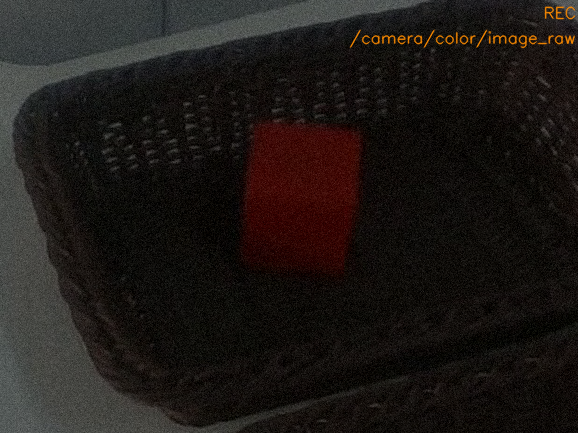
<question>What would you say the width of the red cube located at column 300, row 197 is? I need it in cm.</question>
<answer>5.0 centimeters</answer>
